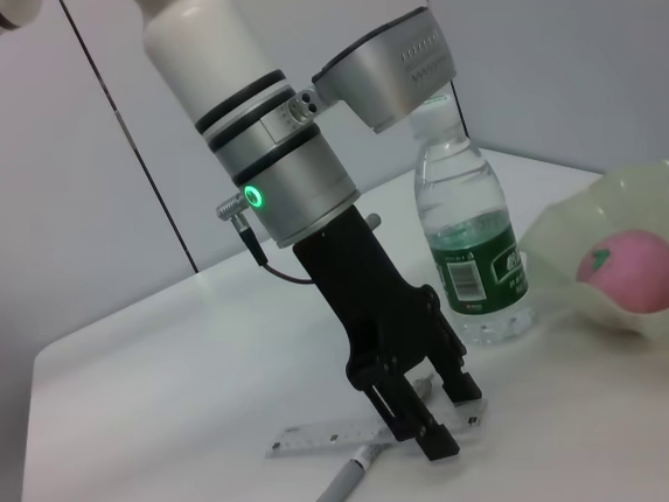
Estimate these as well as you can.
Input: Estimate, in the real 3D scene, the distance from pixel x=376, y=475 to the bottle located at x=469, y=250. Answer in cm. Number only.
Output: 16
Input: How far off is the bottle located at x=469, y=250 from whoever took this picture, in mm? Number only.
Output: 477
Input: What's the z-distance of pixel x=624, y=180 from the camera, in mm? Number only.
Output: 556
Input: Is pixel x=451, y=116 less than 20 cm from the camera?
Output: no
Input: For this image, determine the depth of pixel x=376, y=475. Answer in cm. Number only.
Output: 43
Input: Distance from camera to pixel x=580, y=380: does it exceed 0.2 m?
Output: yes
